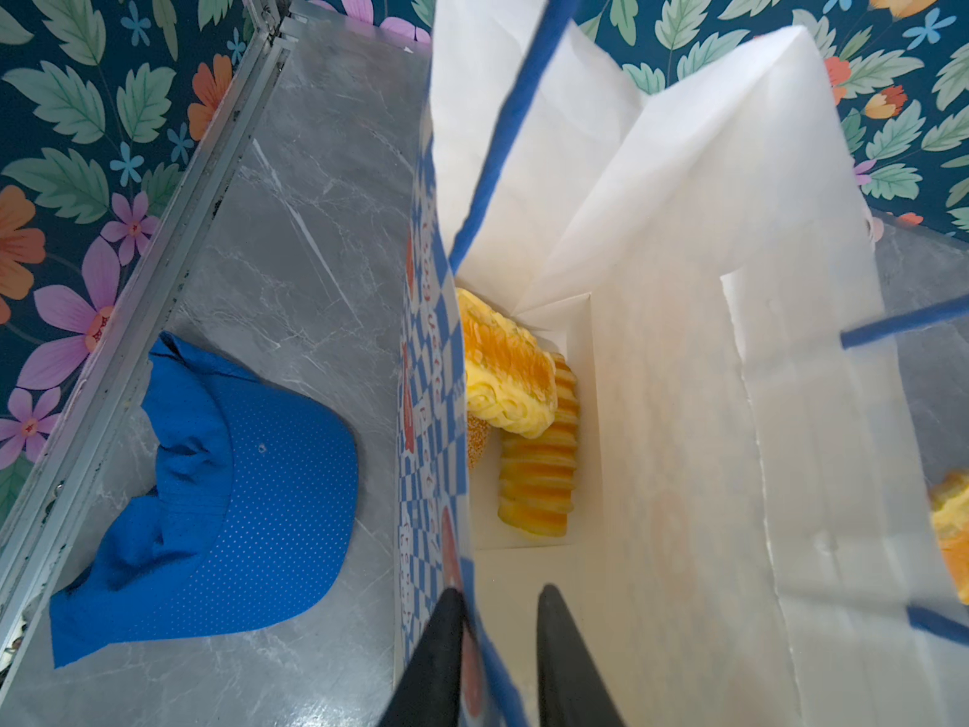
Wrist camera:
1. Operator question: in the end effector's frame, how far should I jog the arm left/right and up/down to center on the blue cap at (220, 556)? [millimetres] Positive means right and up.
-190, -141
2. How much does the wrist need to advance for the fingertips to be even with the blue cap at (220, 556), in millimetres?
139
